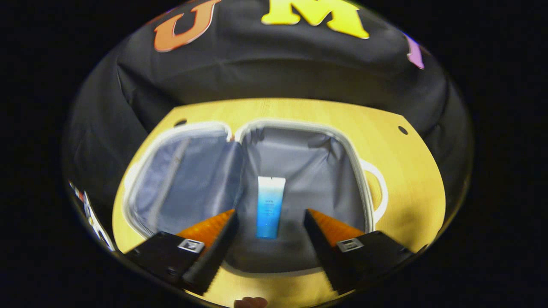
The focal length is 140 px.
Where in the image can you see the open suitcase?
[299,149]

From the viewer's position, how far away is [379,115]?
408 mm

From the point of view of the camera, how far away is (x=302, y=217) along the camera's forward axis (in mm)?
197

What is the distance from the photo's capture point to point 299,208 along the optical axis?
0.21 metres

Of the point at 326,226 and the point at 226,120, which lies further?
the point at 226,120

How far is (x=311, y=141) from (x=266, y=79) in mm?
297

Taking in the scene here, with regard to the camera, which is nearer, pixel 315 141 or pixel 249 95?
pixel 315 141

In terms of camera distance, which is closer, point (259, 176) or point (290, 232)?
point (290, 232)

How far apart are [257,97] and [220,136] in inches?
11.05

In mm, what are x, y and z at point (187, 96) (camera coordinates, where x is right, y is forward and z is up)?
(-343, 415, 267)

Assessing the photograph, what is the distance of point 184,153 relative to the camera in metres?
0.23

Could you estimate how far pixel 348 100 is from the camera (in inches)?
16.95

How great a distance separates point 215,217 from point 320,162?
219 mm

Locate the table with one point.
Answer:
(411,180)

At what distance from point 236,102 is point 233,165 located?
351 millimetres

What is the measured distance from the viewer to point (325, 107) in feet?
1.40

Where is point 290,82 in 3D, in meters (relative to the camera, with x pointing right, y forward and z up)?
(0.058, 0.393, 0.279)

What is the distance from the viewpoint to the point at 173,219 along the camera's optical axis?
14.3 centimetres

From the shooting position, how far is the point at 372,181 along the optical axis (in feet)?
0.71
